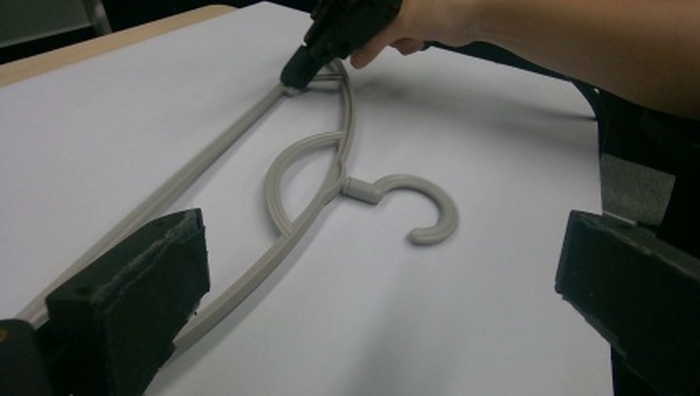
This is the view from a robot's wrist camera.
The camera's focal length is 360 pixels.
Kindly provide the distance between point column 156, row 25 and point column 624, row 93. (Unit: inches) ~22.7 inches
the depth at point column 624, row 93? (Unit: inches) ~12.5 inches
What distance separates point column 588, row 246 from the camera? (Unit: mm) ~78 millimeters
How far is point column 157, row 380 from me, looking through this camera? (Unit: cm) ~16.0 centimeters
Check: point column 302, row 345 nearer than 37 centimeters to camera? Yes
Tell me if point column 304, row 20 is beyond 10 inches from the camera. Yes
